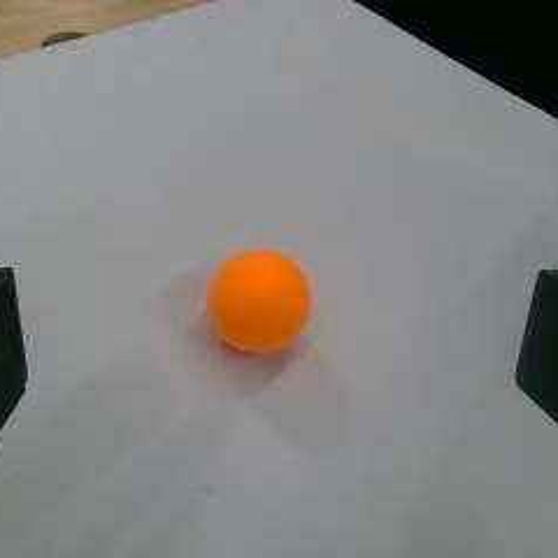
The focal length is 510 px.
Could a parallel gripper set to 1.6 centimetres close around the ball?
No
